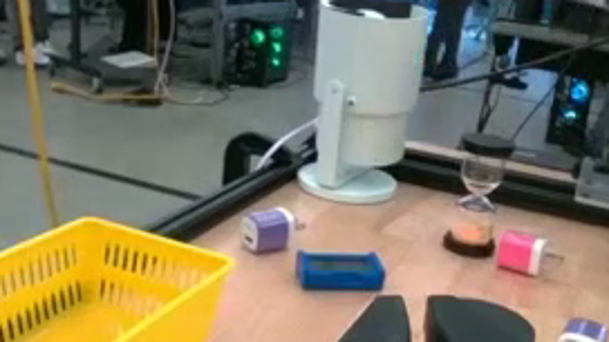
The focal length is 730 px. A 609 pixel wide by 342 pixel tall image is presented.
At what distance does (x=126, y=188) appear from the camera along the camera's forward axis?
2955mm

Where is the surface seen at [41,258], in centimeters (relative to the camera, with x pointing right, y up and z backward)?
(-15.4, -5.2, -43.4)

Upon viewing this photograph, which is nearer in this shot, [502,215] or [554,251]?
[554,251]

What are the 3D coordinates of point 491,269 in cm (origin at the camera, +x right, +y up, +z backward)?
(15.4, -8.1, -58.7)

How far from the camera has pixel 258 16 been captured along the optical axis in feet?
15.335

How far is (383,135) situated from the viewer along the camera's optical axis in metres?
0.700

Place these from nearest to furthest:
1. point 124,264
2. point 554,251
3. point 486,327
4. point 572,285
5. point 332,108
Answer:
point 486,327, point 124,264, point 572,285, point 554,251, point 332,108

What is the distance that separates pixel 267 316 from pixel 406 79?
29.9 cm

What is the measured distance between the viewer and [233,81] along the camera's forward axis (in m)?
4.816

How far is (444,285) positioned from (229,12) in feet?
13.712

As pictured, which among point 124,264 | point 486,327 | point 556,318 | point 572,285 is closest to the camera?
point 486,327

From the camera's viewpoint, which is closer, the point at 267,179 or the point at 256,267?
the point at 256,267

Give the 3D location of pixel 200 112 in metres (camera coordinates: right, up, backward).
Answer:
(-0.571, 0.322, -4.094)

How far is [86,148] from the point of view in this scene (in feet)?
11.091

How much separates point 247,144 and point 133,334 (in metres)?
0.442

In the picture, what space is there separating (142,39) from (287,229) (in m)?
4.127

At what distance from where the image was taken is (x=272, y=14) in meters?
4.710

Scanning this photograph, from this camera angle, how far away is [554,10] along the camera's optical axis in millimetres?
1190

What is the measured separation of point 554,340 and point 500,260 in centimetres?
11.3

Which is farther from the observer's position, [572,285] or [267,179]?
[267,179]

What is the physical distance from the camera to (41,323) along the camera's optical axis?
0.435 m

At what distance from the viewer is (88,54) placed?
4.407 meters

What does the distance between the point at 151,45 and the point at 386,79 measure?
4016mm
